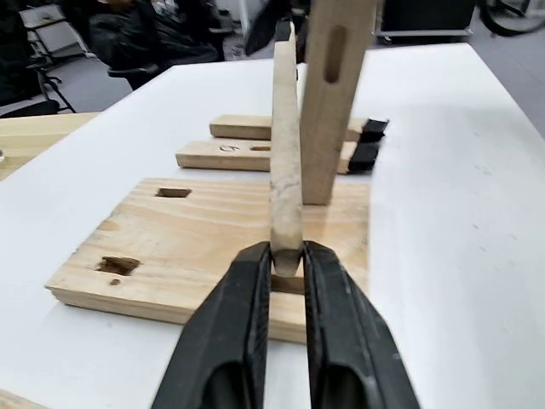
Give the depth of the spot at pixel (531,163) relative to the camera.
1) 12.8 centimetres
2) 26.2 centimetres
2
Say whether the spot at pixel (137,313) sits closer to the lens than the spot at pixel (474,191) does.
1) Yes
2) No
1
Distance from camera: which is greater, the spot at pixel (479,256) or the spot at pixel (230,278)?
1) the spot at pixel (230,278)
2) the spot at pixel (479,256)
2
